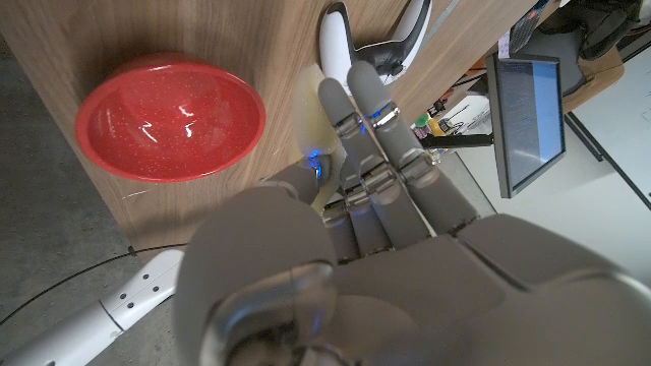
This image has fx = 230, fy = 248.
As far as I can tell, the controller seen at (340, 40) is 250 mm from the camera.
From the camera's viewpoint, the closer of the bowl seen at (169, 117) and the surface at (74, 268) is the bowl seen at (169, 117).
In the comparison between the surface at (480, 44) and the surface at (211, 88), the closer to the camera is the surface at (211, 88).
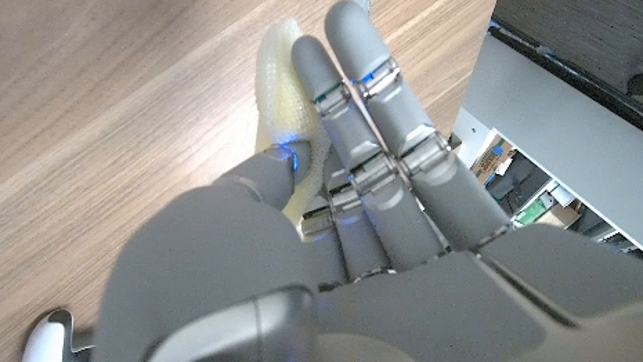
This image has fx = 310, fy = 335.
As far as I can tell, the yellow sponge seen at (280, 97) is 132 mm from the camera.
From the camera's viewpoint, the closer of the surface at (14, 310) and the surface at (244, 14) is the surface at (244, 14).
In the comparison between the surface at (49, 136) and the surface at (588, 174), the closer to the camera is the surface at (49, 136).
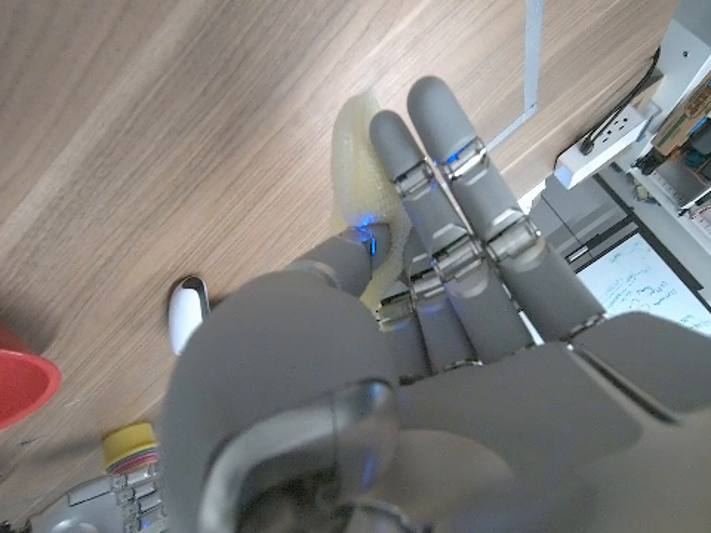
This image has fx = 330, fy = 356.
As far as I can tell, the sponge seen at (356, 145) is 134 mm from the camera.
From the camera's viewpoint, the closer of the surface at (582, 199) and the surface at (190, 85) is the surface at (190, 85).
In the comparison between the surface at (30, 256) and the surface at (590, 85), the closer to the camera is the surface at (30, 256).
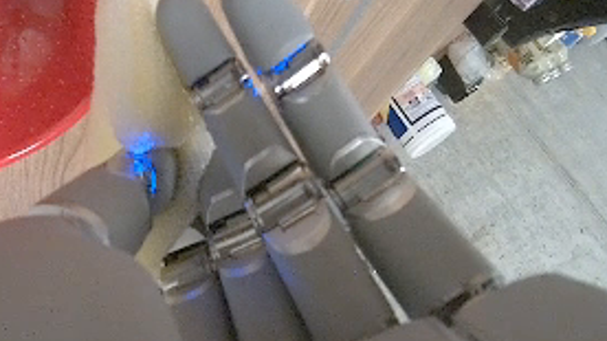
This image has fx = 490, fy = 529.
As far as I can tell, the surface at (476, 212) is 1460 mm from the camera.
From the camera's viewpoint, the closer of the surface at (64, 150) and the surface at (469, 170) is the surface at (64, 150).
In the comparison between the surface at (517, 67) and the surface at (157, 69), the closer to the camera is the surface at (157, 69).
